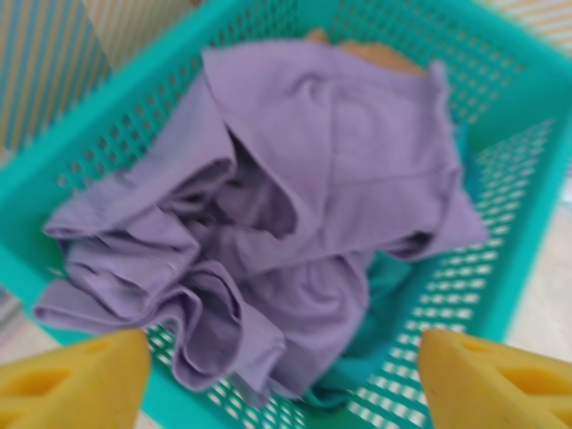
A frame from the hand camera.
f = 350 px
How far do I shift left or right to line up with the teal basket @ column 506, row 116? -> Right: 19.1 centimetres
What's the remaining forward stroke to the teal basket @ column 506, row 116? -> ~23.3 centimetres
